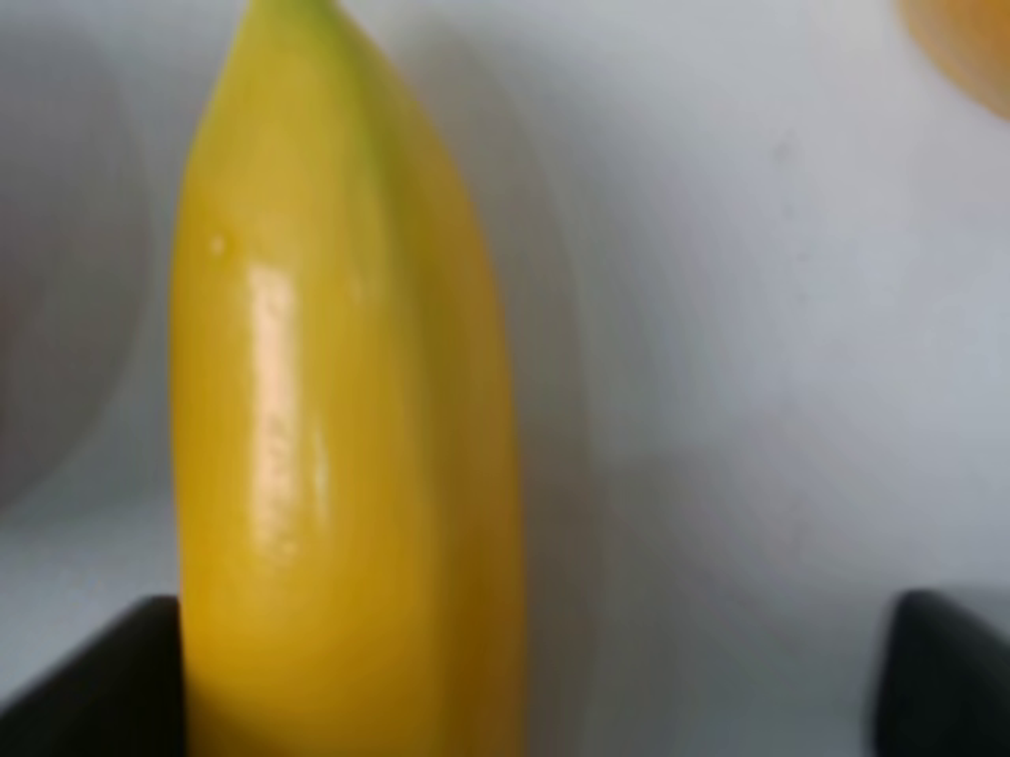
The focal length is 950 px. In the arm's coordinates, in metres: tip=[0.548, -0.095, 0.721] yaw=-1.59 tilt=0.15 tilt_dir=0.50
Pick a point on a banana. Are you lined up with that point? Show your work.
Banana: pixel (330, 442)
Going straight down, the gripper lands at: (539, 629)
Error right in the image ~ -0.017 m
Error up in the image ~ 0.035 m
Image right, in the arm's axes = (cos(yaw), sin(yaw)) = (cos(-1.59), sin(-1.59)) = (-0.019, -1.000)
Image up, in the arm's axes = (-sin(yaw), cos(yaw)) = (1.000, -0.019)
Move = error right * image right + error up * image up = -0.017 * (-0.019, -1.000) + 0.035 * (1.000, -0.019) = (0.035, 0.016) m
New position = tip + move = (0.548, -0.095) + (0.035, 0.016) = (0.583, -0.079) m
Length of the move = sqrt(0.035**2 + 0.016**2) = 0.038 m
Lined up (within 0.02 m)? 0.038 >= 0.02, so no
